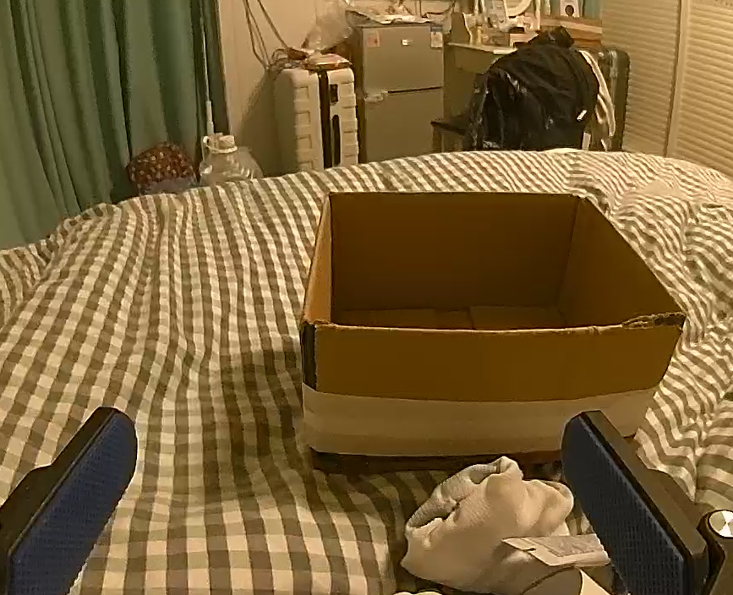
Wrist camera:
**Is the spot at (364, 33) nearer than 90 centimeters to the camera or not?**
No.

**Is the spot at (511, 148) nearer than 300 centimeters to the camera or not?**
Yes.

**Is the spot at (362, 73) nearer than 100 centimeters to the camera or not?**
No.

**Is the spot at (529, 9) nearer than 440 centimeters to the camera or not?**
Yes.

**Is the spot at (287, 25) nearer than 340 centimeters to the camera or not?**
Yes.

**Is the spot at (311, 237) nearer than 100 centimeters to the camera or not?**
Yes.

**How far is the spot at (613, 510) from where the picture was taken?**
Approximately 9 centimeters.

